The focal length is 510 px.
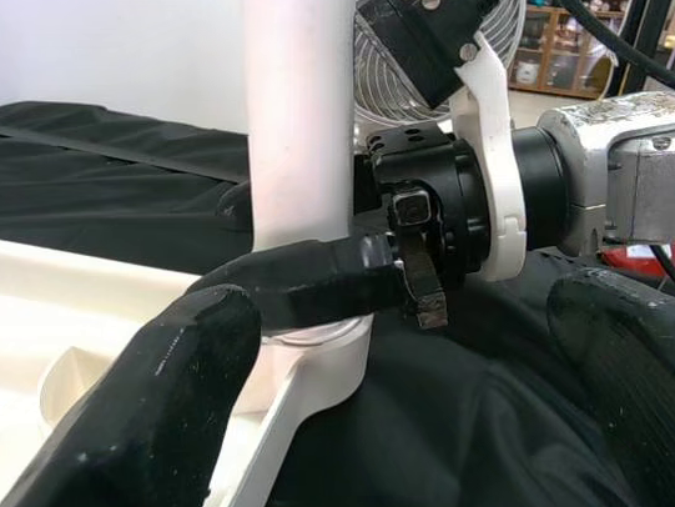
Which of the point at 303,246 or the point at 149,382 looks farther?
the point at 303,246

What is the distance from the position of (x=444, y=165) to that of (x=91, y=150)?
383mm

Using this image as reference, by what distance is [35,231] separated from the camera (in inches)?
12.82

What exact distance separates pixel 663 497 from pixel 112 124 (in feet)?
1.786

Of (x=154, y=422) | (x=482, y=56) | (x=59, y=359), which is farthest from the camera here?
(x=59, y=359)

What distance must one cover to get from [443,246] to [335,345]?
0.192 ft

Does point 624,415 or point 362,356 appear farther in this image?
point 362,356

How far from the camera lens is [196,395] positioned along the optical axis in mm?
74

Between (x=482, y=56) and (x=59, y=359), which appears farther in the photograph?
(x=59, y=359)

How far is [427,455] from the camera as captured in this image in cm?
19.7

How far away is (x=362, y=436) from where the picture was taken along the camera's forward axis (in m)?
0.204

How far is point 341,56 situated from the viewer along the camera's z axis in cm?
16.0

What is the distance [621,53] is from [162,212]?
0.951ft

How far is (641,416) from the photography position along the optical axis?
0.070m

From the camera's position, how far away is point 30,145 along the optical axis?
1.471ft

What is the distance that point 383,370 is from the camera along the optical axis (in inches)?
9.20

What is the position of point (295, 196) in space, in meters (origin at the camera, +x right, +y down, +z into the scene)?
(-0.014, -0.019, 0.172)

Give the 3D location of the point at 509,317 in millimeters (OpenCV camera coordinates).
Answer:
(91, 34, 263)

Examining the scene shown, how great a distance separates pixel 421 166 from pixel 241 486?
0.109 meters

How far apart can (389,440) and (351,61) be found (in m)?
0.144

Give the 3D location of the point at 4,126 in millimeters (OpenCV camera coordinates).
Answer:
(-319, -122, 491)

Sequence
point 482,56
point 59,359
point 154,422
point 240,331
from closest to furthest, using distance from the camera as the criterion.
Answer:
point 154,422
point 240,331
point 482,56
point 59,359

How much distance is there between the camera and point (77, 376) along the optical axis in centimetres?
19.6
